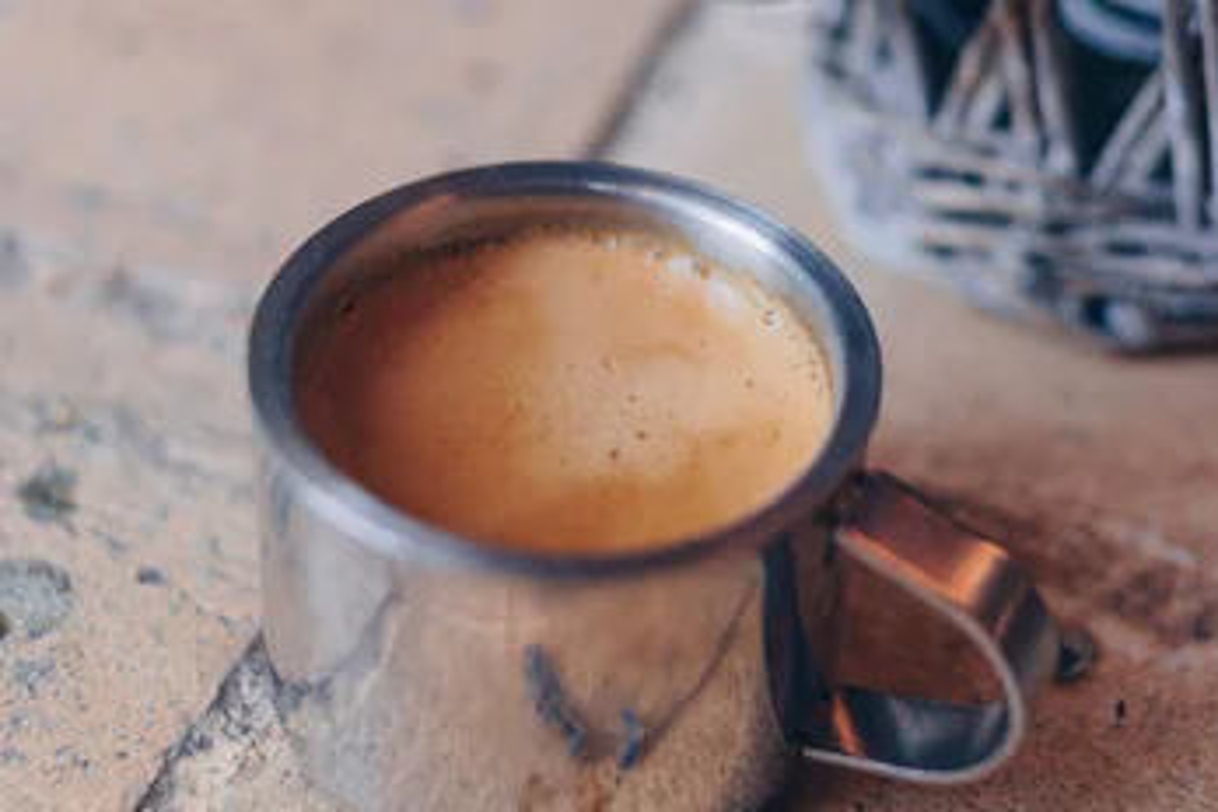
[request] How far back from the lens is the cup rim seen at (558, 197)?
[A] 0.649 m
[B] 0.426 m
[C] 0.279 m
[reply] B
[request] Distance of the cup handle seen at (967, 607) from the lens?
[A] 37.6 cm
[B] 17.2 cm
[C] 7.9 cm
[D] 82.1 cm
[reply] A
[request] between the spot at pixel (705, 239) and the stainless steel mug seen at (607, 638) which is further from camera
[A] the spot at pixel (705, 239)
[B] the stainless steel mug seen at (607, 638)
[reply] A
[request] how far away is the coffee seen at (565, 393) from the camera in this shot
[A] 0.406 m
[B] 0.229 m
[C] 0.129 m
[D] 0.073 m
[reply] A
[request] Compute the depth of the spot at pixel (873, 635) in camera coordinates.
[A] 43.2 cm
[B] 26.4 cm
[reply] A
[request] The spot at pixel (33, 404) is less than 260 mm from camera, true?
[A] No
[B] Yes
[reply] A
